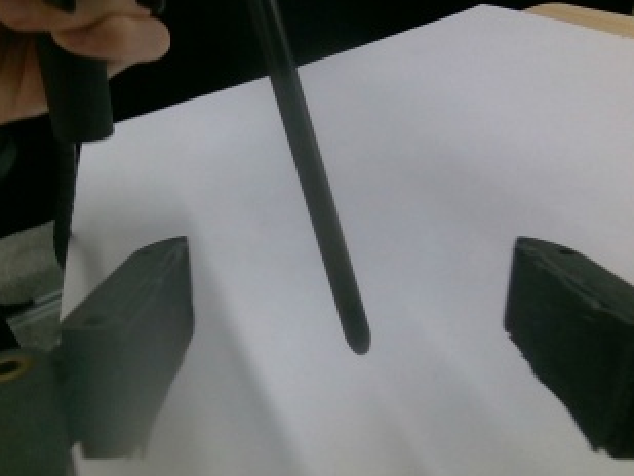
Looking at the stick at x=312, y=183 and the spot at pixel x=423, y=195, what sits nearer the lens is the stick at x=312, y=183.
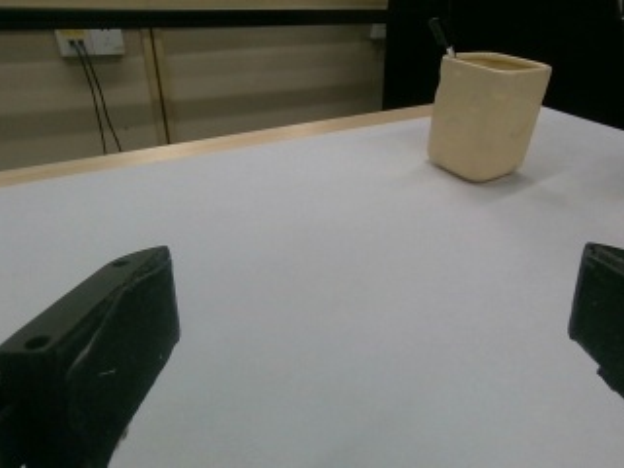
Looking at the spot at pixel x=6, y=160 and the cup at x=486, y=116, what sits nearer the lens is the cup at x=486, y=116.
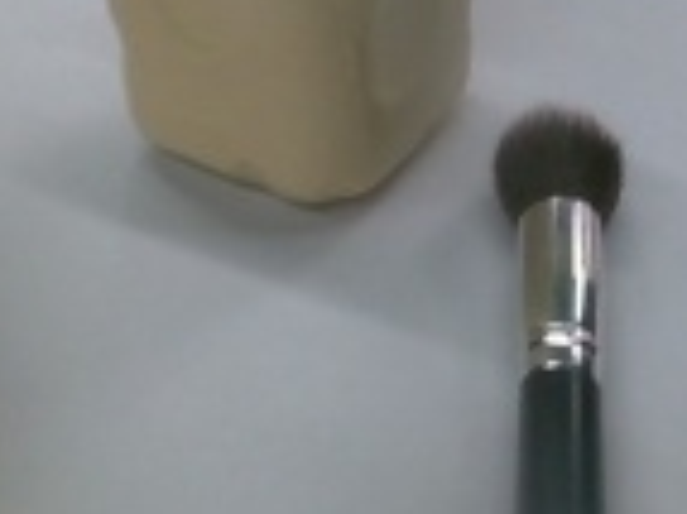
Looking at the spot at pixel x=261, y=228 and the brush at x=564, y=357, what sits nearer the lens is the brush at x=564, y=357.
